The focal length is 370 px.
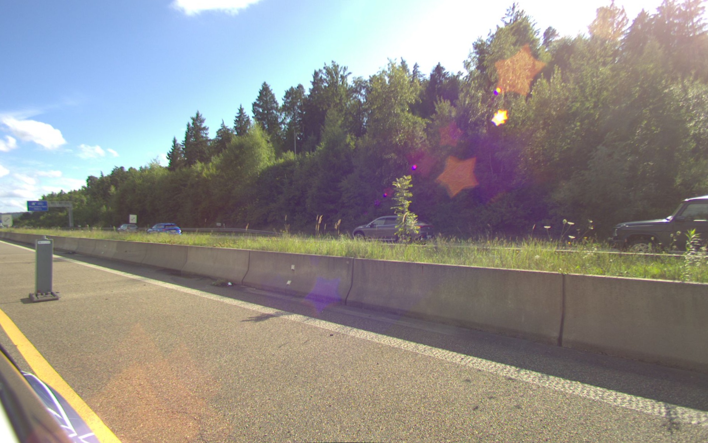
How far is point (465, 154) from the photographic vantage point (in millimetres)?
27745

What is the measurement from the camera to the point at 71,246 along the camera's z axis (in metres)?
22.0

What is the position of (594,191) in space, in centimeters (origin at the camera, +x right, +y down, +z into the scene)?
(1365, -154, 2038)

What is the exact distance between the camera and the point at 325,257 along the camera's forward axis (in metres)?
7.36

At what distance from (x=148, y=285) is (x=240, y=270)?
7.71 feet

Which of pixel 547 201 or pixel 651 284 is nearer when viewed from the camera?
pixel 651 284

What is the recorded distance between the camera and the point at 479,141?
25.9 m

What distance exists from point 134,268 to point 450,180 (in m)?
21.9

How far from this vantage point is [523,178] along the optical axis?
2736 centimetres

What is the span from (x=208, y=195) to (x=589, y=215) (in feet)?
159

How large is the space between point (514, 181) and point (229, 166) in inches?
1397

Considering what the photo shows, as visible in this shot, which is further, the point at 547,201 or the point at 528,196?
the point at 528,196

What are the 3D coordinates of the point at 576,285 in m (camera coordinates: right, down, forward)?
(2.73, 0.76, 4.41)

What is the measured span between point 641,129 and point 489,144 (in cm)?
840

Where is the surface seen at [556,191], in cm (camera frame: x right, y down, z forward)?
(1408, -192, 2492)

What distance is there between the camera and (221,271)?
9902 millimetres

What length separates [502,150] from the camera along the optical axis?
25.8 metres

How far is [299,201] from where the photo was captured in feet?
142

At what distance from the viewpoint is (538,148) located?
24.4m

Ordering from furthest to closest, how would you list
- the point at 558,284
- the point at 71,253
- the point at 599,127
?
the point at 599,127 > the point at 71,253 > the point at 558,284

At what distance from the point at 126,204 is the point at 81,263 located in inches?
2756

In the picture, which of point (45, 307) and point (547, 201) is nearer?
point (45, 307)

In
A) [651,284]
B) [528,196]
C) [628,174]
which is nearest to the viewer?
[651,284]
